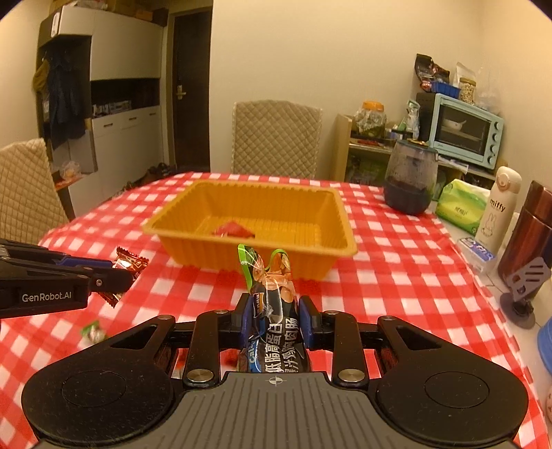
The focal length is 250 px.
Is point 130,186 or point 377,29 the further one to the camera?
point 130,186

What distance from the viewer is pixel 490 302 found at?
0.293 meters

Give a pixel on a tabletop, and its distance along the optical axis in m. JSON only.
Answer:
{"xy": [397, 263], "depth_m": 0.382}

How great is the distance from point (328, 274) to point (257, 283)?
227mm

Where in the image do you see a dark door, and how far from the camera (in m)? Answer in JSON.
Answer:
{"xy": [191, 93], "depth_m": 2.741}

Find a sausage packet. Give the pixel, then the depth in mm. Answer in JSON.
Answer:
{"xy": [273, 301], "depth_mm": 134}

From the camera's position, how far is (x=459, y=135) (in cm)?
98.2

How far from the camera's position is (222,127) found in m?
1.411

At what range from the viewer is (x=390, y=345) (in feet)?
0.231

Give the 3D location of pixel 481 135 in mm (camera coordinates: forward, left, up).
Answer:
(941, -1072, 538)

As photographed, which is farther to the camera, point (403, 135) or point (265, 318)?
point (403, 135)

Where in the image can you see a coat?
[64,97]

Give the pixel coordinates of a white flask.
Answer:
[499, 207]

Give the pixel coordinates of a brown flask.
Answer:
[528,235]

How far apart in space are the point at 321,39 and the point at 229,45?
0.519 m

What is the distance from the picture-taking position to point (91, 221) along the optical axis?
45.3cm

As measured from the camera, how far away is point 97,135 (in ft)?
5.892

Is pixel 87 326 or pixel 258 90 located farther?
pixel 258 90

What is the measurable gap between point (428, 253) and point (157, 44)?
341.2 cm

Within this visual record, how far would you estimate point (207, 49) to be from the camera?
7.971 feet

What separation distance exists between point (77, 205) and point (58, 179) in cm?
36.4

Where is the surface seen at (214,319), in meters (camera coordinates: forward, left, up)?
(0.088, 0.022, -0.029)

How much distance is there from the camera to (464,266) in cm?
36.5
